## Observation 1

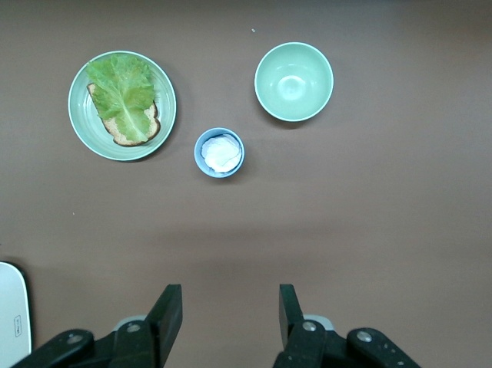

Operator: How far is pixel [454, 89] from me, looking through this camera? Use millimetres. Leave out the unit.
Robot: 561
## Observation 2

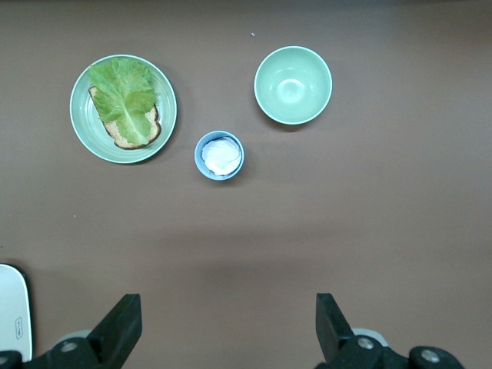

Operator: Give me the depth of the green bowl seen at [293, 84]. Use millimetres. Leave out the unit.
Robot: 557
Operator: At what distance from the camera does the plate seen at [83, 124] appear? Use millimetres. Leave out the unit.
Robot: 556
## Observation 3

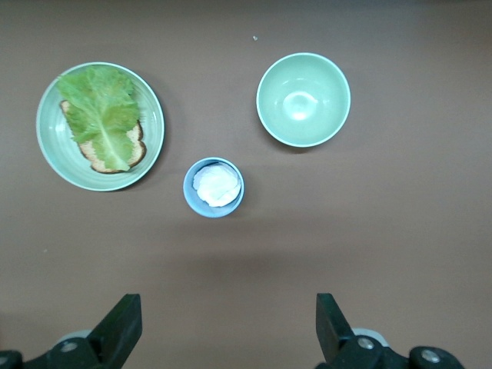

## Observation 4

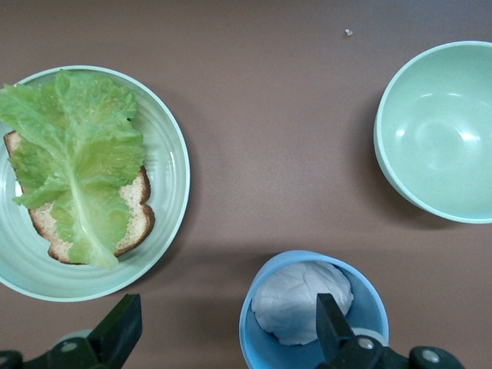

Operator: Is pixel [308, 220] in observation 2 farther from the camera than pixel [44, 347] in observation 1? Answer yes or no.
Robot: yes
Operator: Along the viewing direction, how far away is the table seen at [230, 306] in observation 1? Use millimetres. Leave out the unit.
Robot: 593
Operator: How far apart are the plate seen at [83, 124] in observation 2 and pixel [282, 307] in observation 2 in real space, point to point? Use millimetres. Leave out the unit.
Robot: 525
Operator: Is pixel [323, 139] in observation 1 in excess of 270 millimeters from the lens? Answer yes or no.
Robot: yes
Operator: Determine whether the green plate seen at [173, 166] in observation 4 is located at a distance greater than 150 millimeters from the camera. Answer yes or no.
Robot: yes
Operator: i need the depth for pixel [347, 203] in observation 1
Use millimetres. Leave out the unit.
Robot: 577
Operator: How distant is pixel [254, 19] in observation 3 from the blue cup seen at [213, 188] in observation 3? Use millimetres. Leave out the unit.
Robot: 281
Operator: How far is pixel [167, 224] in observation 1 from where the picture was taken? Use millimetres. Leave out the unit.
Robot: 583
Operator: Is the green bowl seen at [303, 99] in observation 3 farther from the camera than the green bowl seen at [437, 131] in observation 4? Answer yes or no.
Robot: yes
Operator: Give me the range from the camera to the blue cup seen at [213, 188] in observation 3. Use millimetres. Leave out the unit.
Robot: 443
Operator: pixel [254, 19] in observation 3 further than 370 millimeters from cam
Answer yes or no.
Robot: yes
